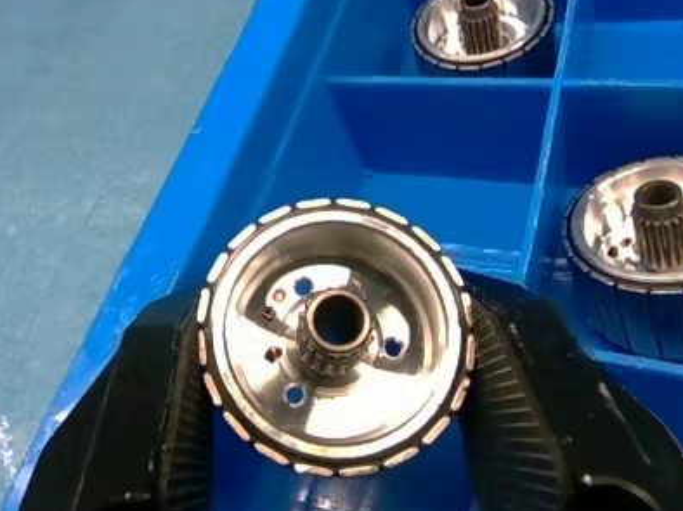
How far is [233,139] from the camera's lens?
12.8 cm

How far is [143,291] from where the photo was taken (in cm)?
11.3

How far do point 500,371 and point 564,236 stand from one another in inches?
2.77

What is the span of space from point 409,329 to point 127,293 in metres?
0.050

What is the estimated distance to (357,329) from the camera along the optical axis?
92mm

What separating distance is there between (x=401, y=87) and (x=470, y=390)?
84 mm

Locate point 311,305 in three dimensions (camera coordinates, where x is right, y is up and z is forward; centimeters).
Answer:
(-0.4, -0.6, 9.0)

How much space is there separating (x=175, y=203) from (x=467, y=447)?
6.4cm

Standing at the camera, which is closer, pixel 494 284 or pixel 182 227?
pixel 494 284

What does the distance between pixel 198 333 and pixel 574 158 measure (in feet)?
0.342

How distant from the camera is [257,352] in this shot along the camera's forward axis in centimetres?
9.0

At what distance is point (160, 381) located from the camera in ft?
0.245

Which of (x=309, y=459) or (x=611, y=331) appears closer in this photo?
(x=309, y=459)

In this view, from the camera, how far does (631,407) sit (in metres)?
0.073

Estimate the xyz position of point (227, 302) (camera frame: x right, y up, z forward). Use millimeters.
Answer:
(-15, -6, 91)

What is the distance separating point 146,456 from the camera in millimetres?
66

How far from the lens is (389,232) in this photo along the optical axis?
95 millimetres

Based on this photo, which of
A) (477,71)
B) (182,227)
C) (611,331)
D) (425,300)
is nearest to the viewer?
(425,300)

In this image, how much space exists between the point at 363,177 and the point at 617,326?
71 mm

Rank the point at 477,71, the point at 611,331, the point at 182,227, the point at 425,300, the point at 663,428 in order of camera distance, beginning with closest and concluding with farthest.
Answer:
1. the point at 663,428
2. the point at 425,300
3. the point at 182,227
4. the point at 611,331
5. the point at 477,71

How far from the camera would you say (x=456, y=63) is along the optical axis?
167 millimetres

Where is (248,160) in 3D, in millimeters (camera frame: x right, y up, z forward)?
(-18, 18, 130)

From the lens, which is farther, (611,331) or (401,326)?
(611,331)
